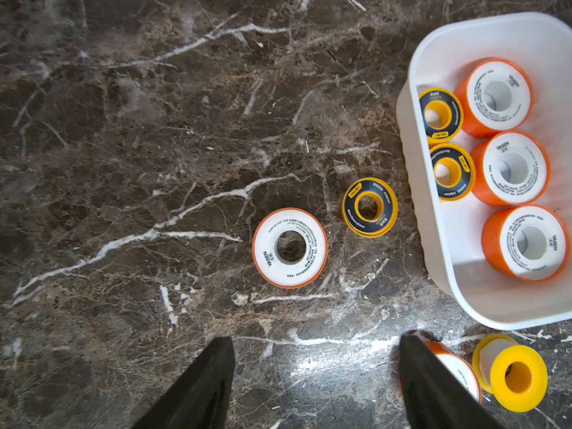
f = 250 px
**Question:** how far away is the white plastic rounded storage box at pixel 532,39 from the yellow dark-faced spool at pixel 370,187
1. 5.0 inches
2. 7.9 inches
**Answer:** 2

**Question:** Edge to edge, how wide is the yellow dark-faced spool at pixel 370,187?
1. 1.1 inches
2. 4.5 inches
3. 9.1 inches
4. 2.2 inches
**Answer:** 4

**Question:** What's the z-distance of the yellow dark-faced spool at pixel 370,187 from the camera?
1. 9.9 inches
2. 6.3 inches
3. 15.4 inches
4. 24.1 inches
**Answer:** 1

